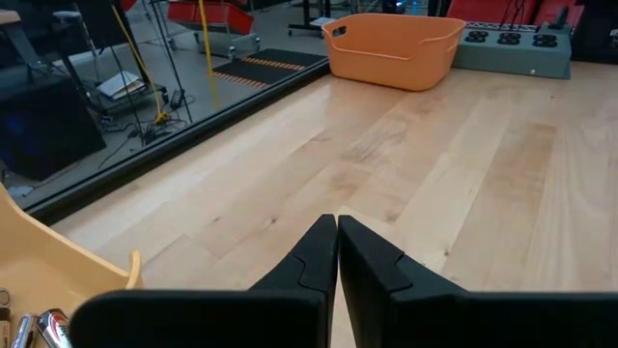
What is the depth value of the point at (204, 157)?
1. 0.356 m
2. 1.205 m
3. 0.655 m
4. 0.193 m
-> 1.
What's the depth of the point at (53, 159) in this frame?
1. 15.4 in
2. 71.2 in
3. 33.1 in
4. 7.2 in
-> 2.
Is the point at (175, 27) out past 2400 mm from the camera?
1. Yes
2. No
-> 1.
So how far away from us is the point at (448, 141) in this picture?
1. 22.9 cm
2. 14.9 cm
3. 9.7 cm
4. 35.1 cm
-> 4.
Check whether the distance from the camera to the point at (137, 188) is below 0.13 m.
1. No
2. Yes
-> 1.
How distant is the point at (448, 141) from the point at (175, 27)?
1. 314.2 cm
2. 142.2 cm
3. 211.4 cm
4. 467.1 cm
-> 4.
